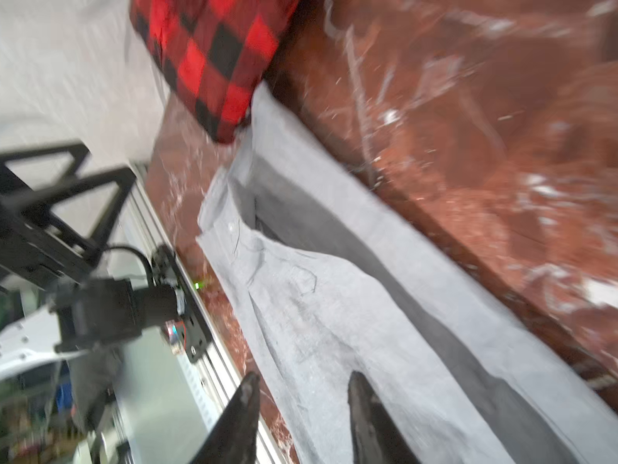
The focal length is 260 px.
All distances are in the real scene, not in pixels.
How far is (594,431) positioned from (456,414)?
0.219 ft

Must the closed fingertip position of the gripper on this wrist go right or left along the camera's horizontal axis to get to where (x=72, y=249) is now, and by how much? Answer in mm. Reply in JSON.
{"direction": "left", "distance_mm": 170}

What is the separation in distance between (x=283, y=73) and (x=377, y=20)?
109mm

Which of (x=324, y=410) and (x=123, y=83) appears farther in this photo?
(x=123, y=83)

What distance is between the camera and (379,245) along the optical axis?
222mm

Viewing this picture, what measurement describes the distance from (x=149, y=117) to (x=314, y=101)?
1.429 feet

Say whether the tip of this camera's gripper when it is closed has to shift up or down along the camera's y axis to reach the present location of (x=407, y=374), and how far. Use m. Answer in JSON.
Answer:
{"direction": "down", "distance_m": 0.051}

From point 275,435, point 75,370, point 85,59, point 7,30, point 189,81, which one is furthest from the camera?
point 75,370

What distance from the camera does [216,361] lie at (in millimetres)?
388

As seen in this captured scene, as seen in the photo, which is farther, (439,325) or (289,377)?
(289,377)

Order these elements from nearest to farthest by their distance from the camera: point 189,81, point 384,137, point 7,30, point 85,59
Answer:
point 384,137 < point 189,81 < point 7,30 < point 85,59

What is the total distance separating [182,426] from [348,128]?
0.530 metres

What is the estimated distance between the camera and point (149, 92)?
50.1 centimetres

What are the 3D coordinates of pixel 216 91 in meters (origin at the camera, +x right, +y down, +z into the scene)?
(-0.096, -0.136, 0.269)

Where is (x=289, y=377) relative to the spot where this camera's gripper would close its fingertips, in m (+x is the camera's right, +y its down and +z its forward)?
(-0.019, 0.106, 0.206)

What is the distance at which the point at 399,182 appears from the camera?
221 mm

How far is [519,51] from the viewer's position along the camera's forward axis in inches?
6.79

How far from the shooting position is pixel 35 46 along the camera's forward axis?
14.73 inches

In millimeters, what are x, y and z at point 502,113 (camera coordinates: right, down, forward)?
(129, -74, 178)

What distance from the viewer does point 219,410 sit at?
0.382 metres

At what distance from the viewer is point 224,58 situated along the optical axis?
25.1 cm

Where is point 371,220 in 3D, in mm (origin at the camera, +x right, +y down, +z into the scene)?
(52, -8, 222)

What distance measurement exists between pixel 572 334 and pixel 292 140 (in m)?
0.244

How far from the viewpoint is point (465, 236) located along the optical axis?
0.635 ft

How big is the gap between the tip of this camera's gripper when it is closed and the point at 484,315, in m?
0.148

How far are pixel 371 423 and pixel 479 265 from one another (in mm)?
161
